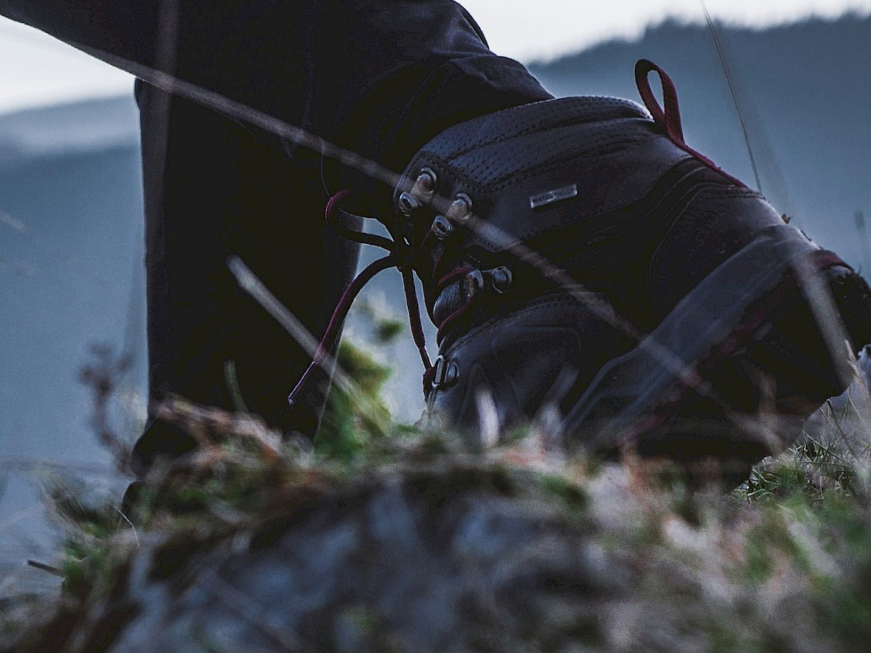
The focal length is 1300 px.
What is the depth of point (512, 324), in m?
0.63
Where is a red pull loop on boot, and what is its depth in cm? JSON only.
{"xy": [670, 113], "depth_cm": 69.3}
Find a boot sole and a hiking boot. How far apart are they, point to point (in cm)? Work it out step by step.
Boot sole: pixel (735, 358), depth ~ 57.8 cm
Hiking boot: pixel (616, 285), depth ~ 63.1 cm
Difference in the image plane ~ 5.1 cm
Depth difference = 63.1 - 57.8 = 5.3 cm
Total distance = sqrt(difference in the image plane**2 + depth difference**2) = sqrt(5.1**2 + 5.3**2) = 7.4 cm
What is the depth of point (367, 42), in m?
0.66
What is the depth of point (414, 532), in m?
0.38
